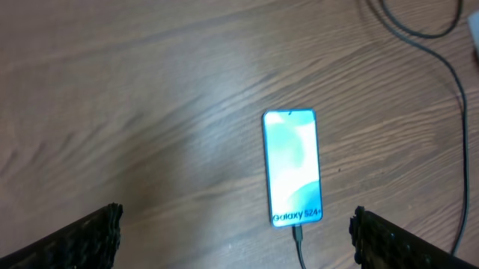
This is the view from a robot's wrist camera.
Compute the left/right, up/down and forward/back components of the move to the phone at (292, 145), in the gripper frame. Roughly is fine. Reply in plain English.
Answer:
Measured from the fingertips in the tool frame, the phone at (292, 145) lies 7 centimetres right, 9 centimetres down and 22 centimetres forward.
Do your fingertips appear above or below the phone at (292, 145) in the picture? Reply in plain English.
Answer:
In the picture, the fingertips are below the phone at (292, 145).
